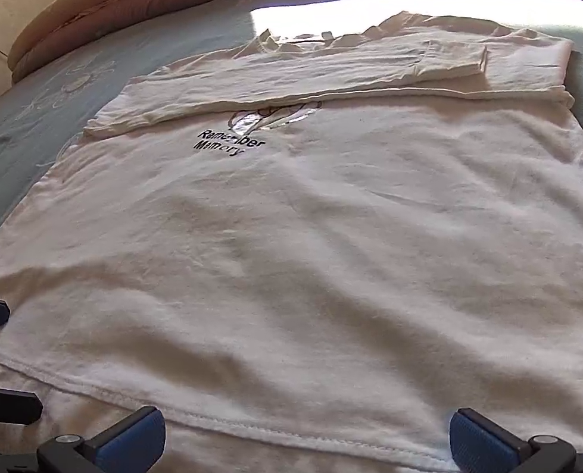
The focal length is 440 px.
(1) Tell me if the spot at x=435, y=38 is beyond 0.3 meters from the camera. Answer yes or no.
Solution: yes
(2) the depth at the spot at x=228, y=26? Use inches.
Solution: 26.6 inches from the camera.
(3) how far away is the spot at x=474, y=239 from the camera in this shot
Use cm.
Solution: Looks like 20.0 centimeters.
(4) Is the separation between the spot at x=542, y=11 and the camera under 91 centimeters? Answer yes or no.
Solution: yes
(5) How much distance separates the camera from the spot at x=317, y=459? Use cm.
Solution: Maybe 14.3 centimeters.
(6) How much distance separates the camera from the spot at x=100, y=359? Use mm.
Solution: 210 millimeters, roughly.
